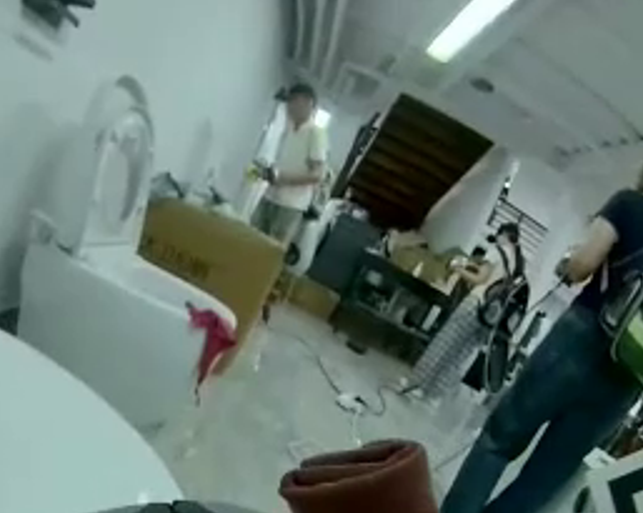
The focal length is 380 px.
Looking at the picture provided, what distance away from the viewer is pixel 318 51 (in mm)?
3975

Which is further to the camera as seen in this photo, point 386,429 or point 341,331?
point 341,331

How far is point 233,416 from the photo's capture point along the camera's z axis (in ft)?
4.54

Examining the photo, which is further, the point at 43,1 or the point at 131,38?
the point at 131,38

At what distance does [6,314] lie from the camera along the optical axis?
96.6 cm

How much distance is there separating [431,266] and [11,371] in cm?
417.8

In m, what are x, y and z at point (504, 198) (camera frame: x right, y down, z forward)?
(2.198, -0.701, 4.745)

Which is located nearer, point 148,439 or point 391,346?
point 148,439

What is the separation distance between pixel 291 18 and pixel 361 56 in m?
0.98

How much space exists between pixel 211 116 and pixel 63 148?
1.53 metres

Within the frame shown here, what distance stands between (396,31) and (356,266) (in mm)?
2313

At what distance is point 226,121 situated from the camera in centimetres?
286.1

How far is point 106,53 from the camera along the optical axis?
107.9cm

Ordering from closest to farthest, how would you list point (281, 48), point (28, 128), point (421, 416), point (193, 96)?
1. point (28, 128)
2. point (193, 96)
3. point (421, 416)
4. point (281, 48)

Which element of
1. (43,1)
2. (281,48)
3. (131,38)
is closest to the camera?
(43,1)

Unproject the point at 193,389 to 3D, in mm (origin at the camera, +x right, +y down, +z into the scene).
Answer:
(-346, 378, 989)

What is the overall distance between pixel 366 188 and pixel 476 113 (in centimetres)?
168.4

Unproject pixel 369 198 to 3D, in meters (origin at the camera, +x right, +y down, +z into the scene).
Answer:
(0.647, -0.771, 5.367)

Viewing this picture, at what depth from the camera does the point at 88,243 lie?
3.016ft

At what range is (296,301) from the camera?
163.27 inches

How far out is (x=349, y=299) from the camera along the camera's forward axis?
4145 mm

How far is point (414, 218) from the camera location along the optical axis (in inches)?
214.50

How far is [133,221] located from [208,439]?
0.80 m
